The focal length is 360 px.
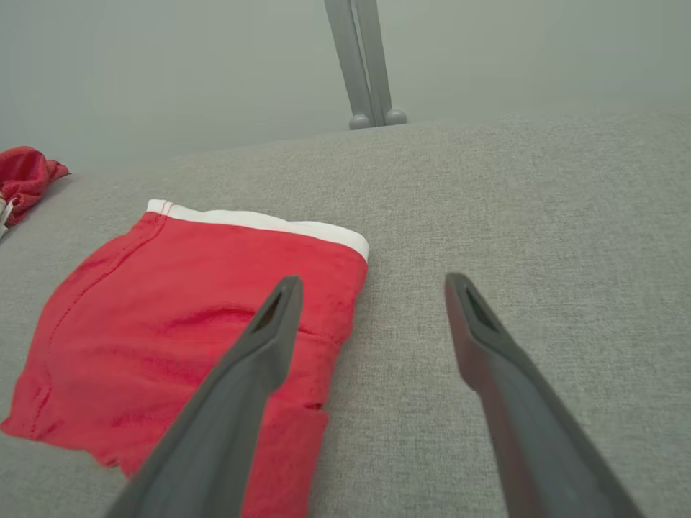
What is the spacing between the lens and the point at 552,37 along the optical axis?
0.507 meters

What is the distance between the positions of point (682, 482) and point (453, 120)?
31.7 cm

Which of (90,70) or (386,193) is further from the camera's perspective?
(90,70)

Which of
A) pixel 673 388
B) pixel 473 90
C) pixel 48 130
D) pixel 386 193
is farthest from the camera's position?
pixel 48 130

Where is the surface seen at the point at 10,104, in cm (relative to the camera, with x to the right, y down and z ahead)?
(-73.4, -33.8, 77.1)

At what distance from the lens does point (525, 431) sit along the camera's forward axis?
0.063 metres

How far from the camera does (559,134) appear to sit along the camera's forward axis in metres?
0.290

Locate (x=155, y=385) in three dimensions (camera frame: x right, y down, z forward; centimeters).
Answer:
(-8.2, 5.5, 15.7)

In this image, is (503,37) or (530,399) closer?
(530,399)

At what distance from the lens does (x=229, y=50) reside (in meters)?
0.609

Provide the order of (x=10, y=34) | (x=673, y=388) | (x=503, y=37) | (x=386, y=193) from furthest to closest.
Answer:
(x=10, y=34) → (x=503, y=37) → (x=386, y=193) → (x=673, y=388)

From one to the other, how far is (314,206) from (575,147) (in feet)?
0.705

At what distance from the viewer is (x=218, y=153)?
41.9 cm

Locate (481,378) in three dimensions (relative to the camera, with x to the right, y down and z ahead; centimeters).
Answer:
(3.1, 2.7, 8.0)

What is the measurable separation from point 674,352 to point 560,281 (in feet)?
0.200

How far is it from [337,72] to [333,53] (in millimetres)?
31

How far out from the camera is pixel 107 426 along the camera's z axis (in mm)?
157

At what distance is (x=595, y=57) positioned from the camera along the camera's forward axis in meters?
0.515

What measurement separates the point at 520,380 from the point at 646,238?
0.659 feet

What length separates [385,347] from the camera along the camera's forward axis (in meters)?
0.198

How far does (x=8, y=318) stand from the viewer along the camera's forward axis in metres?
0.301

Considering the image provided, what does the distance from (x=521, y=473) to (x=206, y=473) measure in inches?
2.10

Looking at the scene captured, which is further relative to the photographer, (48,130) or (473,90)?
(48,130)
